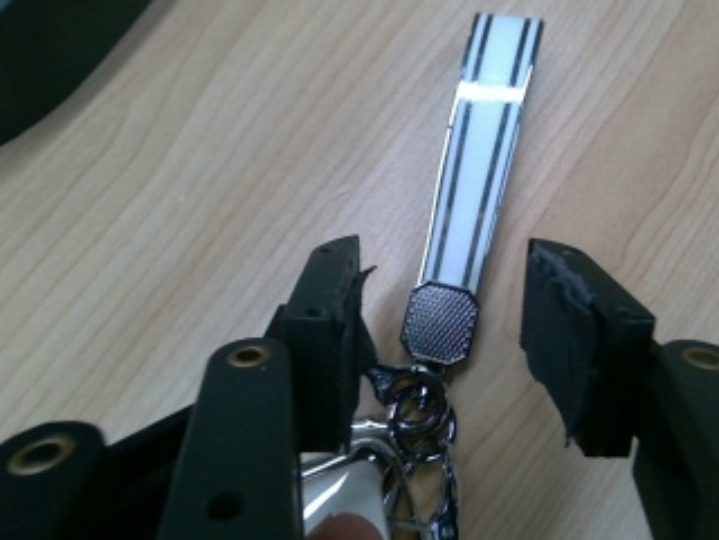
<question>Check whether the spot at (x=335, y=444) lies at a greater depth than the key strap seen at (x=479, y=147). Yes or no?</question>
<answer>No</answer>
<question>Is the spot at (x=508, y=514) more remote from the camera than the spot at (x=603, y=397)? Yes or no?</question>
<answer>Yes</answer>
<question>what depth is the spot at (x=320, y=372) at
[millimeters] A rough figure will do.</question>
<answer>Roughly 76 millimeters</answer>
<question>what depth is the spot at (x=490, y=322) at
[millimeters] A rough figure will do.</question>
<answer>Roughly 116 millimeters</answer>
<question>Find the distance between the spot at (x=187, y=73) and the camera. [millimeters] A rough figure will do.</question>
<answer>Roughly 153 millimeters</answer>
